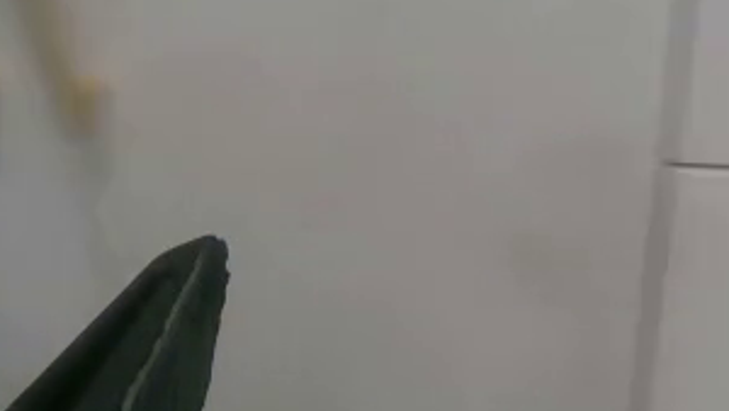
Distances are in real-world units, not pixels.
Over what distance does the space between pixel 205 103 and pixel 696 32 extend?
285mm

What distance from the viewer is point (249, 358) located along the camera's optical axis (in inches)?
24.52

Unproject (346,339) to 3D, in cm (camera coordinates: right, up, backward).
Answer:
(-1.2, -9.7, -58.0)

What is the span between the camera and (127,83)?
1.683 ft

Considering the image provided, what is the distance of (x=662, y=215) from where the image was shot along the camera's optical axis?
452 mm

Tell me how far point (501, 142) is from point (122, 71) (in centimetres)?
23.1

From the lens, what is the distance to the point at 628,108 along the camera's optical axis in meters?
0.425

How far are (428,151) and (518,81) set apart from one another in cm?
7.1

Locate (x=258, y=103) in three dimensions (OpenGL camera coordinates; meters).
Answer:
(-0.060, 0.059, -0.492)

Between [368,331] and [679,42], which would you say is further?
[368,331]

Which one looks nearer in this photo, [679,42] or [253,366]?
[679,42]

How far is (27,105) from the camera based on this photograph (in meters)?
0.545

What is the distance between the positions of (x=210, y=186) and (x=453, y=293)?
173 mm

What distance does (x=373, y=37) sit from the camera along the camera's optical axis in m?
0.447

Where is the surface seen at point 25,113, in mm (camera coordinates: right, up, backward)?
(-214, 57, -550)

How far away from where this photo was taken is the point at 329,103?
0.477 m

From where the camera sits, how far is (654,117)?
16.63 inches

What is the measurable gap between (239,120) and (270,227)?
78mm

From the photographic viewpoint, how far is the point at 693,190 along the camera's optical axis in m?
0.438

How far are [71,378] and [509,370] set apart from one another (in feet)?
1.569
